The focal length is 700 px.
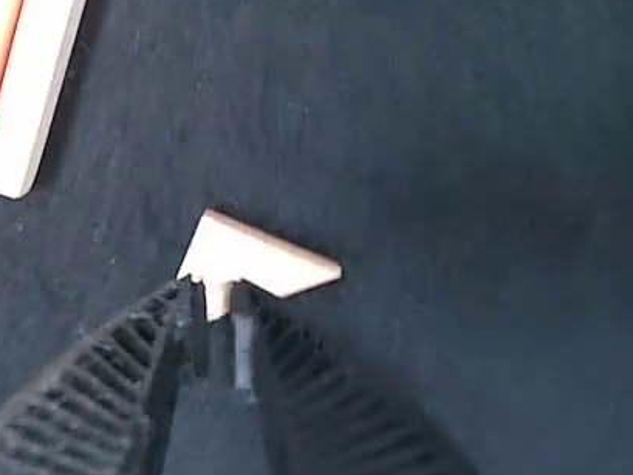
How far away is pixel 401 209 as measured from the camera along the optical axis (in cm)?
16.5

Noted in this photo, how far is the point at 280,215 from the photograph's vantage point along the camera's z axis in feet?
0.539

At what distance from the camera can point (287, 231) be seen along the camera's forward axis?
16.6cm

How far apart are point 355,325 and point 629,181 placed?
0.230 feet

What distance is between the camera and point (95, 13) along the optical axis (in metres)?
0.147

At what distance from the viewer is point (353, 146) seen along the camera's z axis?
160mm

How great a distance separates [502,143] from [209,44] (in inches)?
2.71

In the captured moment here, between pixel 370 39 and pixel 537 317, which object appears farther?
pixel 537 317

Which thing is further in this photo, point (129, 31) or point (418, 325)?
point (418, 325)

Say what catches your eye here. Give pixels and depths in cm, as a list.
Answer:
- small pale orange triangle [260,260]: 16.1 cm

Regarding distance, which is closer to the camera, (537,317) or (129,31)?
(129,31)

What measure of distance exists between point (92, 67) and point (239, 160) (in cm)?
3.9

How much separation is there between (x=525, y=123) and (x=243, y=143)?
0.063 meters

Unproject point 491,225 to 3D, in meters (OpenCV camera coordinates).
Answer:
(0.040, -0.003, 0.167)

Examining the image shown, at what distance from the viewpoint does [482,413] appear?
0.603ft

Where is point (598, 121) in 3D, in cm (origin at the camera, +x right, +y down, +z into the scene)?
(6.2, -2.6, 16.0)

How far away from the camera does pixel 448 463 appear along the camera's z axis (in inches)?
3.52

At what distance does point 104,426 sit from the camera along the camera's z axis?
0.299 ft
